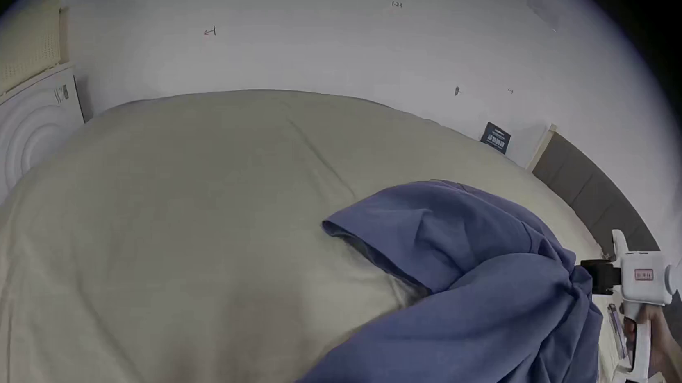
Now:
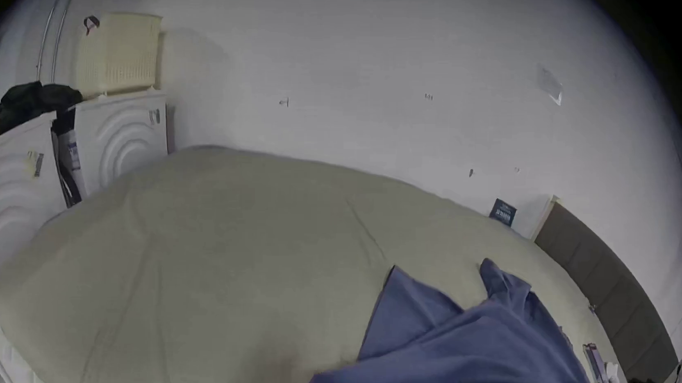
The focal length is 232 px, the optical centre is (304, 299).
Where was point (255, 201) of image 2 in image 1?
[143, 153]
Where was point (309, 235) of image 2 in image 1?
[210, 184]
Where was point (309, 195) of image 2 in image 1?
[230, 124]
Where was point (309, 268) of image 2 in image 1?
[192, 259]
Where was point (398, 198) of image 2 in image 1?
[368, 117]
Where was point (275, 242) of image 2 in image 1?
[144, 215]
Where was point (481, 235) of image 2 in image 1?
[482, 163]
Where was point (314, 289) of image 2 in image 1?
[197, 317]
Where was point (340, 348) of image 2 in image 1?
out of view
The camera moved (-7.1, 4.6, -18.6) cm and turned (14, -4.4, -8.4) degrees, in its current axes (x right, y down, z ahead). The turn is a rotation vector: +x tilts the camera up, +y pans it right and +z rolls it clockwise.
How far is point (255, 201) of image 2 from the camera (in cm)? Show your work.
Match in image 1: (143, 153)
Lens distortion: too large to triangulate
Depth: about 48.3 cm
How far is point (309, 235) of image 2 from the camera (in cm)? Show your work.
Match in image 1: (210, 184)
Lens distortion: too large to triangulate
Depth: about 40.9 cm
